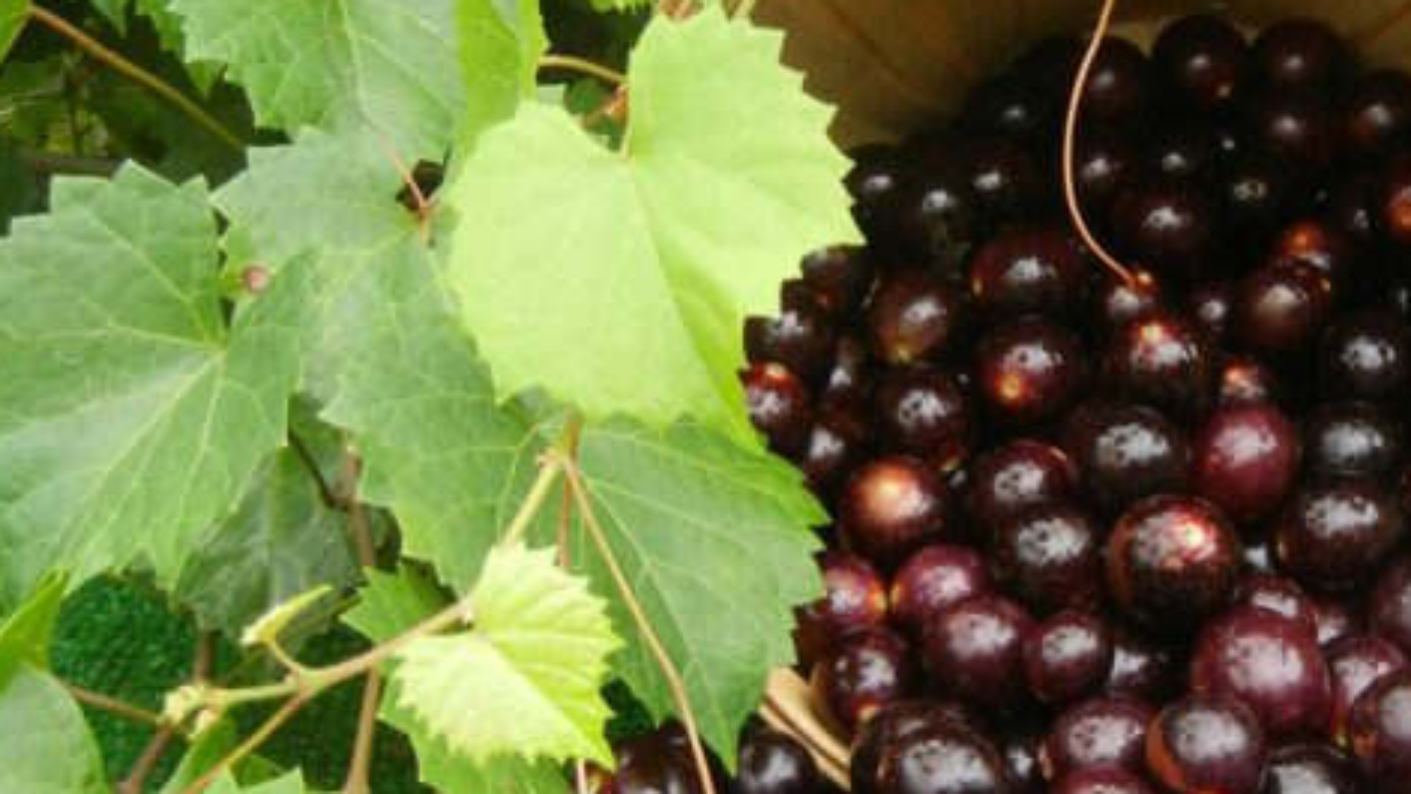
Tell me how far it is between the thin brown stem at (133, 73) and the surface at (1029, 732). approx. 0.191 metres
How far is the thin brown stem at (133, 73) from me, looking through this camera? approx. 0.592 metres
Looking at this photo, what's the depth of the surface at (375, 265)? approx. 0.546 metres
Work out how far the surface at (1029, 732) is from the camera's viewpoint. approx. 0.583 metres
How far off is the surface at (58, 259) from whoever took this picture? approx. 0.547 metres
how about the surface at (978, 220), is it farther than 0.3 metres from the camera yes
In the actual world, the surface at (978, 220) is how far from the surface at (375, 265)? approx. 0.147 metres
